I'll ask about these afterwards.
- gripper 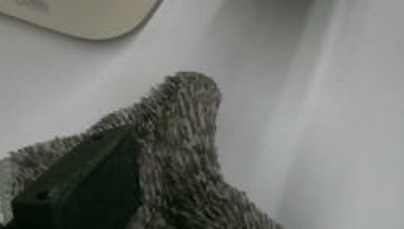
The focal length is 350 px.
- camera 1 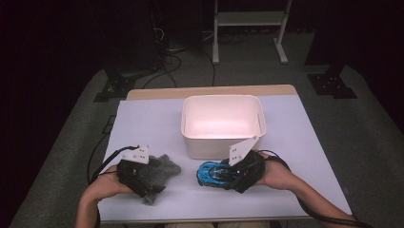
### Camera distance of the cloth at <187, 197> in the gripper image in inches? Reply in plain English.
The depth is 4.2 in.

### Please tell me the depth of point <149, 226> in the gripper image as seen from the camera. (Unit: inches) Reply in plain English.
That's 4.1 in.

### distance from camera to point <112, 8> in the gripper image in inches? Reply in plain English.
Somewhere near 7.4 in.

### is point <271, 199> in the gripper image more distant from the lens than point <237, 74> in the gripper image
nope

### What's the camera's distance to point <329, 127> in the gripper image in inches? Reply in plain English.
It's about 7.7 in away.

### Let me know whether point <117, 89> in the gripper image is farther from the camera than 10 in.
nope

